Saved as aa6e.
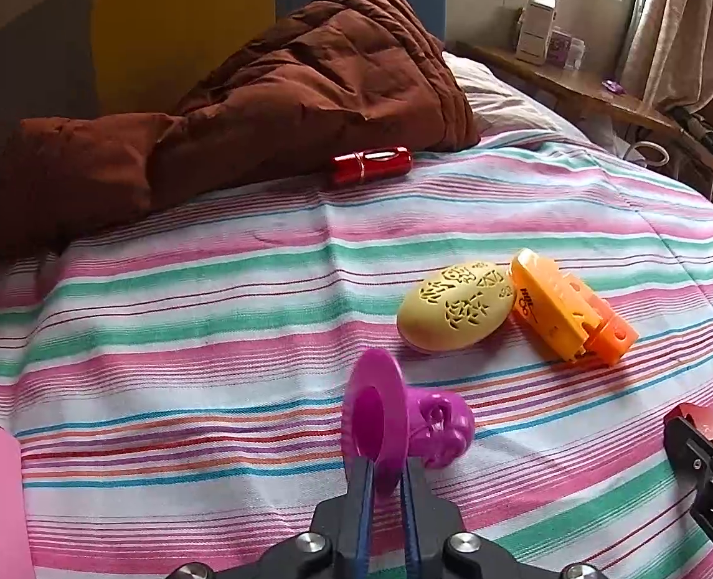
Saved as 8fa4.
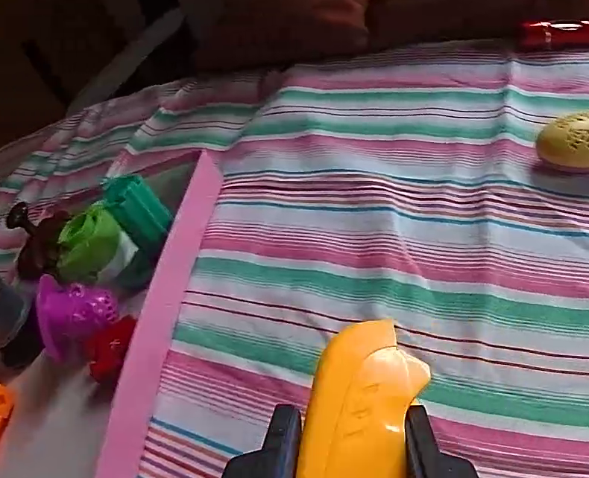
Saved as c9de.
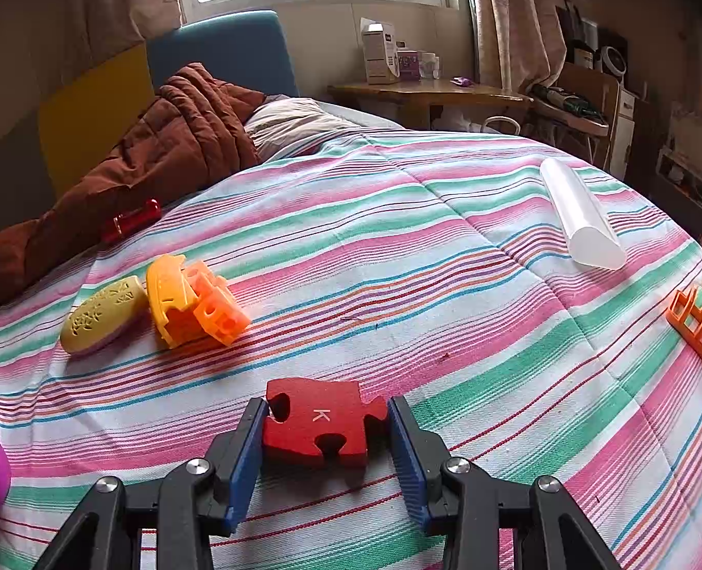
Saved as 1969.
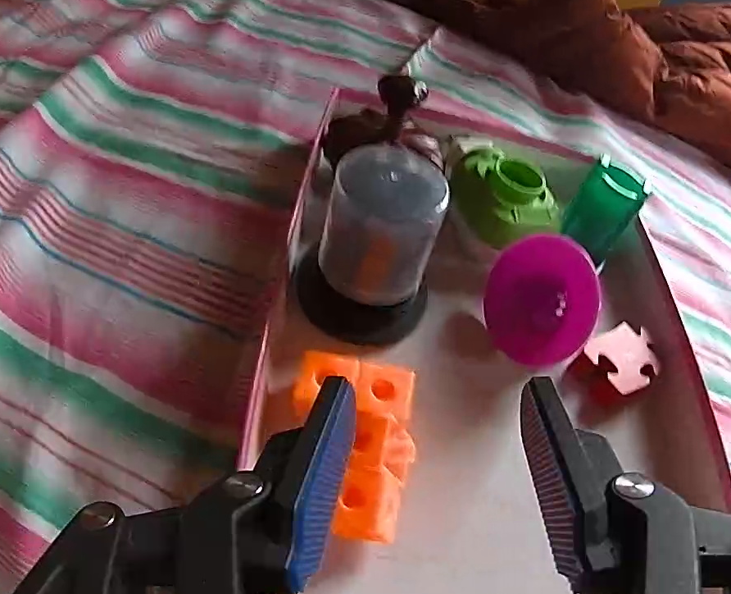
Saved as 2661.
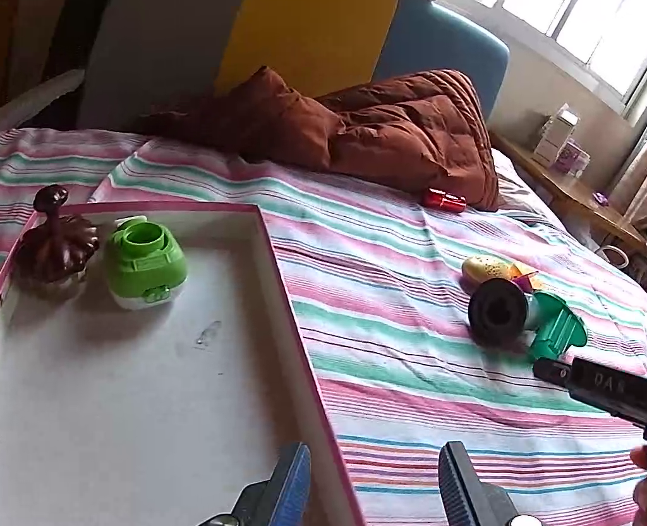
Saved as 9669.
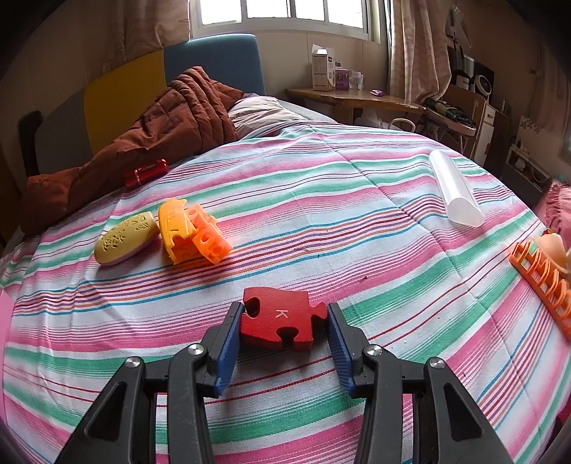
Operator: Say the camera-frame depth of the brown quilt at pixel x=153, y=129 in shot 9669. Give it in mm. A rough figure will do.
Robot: about 301 millimetres
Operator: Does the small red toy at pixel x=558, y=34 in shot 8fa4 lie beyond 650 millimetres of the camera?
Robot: no
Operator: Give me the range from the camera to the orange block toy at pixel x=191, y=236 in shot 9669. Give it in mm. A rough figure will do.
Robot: about 155 millimetres
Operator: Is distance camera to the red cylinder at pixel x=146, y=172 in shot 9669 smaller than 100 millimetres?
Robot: no
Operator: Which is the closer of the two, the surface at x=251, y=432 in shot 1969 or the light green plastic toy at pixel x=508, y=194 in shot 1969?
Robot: the surface at x=251, y=432 in shot 1969
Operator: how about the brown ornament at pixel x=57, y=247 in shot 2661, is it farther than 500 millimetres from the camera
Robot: no
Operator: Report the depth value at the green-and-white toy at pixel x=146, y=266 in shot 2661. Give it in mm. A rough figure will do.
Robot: about 211 millimetres
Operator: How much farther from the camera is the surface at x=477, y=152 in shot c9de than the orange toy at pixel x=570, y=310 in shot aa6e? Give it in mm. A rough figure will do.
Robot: 165 millimetres
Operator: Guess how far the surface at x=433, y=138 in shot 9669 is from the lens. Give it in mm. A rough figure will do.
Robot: about 1114 millimetres
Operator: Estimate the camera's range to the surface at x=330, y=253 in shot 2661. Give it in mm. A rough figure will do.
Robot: about 337 millimetres
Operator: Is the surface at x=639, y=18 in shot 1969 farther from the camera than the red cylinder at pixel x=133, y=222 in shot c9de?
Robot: yes
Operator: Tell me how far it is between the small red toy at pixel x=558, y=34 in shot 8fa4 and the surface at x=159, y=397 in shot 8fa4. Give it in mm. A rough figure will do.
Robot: about 388 millimetres
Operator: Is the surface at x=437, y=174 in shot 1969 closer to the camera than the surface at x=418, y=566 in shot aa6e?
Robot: no
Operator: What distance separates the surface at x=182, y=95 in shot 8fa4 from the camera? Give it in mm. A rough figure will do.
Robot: about 488 millimetres
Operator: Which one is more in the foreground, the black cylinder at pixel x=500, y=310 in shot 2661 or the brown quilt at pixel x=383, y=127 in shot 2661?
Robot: the black cylinder
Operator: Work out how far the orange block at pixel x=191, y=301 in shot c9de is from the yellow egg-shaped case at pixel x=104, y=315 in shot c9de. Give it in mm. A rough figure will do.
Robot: about 68 millimetres
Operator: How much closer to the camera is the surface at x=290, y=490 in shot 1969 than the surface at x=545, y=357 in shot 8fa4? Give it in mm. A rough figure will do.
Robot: 87 millimetres
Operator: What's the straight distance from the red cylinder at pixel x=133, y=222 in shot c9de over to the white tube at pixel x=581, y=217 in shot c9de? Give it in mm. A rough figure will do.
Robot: about 394 millimetres
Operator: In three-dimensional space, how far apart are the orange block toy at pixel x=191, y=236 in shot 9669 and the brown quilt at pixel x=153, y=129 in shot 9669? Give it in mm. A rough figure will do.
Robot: about 302 millimetres
